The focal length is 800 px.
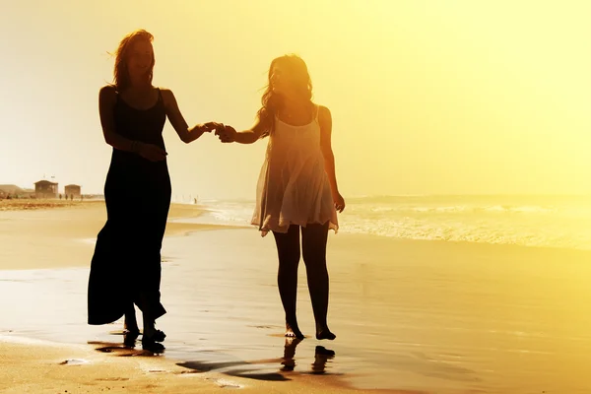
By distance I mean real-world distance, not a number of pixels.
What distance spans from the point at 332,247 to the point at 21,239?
6051 mm

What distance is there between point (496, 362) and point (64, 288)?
4880 millimetres

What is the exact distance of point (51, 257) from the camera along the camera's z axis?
463 inches

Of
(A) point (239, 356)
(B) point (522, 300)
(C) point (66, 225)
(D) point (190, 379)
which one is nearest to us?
(D) point (190, 379)

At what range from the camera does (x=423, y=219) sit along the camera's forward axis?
28375 mm

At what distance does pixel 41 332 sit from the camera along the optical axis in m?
5.45

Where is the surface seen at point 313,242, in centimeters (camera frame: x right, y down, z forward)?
(13, 33, 575)

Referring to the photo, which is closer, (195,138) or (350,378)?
(350,378)

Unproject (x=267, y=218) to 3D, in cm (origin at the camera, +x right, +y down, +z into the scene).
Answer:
(-20, 15, 570)

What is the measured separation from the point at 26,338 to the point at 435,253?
9929 mm

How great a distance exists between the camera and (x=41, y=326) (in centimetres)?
570

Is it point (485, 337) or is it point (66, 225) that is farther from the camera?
point (66, 225)

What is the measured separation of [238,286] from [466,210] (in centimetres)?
3236

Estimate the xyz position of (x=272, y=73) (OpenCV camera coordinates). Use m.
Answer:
(-0.17, -0.91, 5.86)

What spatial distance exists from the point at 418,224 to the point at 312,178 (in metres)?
19.5

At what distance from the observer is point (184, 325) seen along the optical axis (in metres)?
5.98

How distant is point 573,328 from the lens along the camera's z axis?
20.2 feet

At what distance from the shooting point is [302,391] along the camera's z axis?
12.4 feet

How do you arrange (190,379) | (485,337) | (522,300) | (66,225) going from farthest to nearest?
(66,225)
(522,300)
(485,337)
(190,379)

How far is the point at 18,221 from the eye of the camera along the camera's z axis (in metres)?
25.1

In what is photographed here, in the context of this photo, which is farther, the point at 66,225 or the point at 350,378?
the point at 66,225

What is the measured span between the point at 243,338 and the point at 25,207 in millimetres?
44613

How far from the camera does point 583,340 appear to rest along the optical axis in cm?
561
